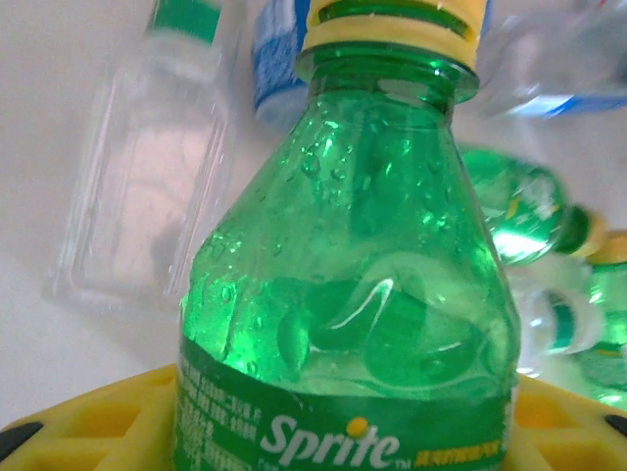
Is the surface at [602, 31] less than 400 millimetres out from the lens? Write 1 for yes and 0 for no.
1

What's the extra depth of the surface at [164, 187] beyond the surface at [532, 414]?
approximately 125 millimetres

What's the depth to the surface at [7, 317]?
approximately 173 millimetres

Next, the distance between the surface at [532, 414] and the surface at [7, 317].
approximately 207 millimetres

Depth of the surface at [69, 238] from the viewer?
approximately 181 millimetres

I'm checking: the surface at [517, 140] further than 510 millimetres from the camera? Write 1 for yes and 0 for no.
0

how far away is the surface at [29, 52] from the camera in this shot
approximately 179 millimetres

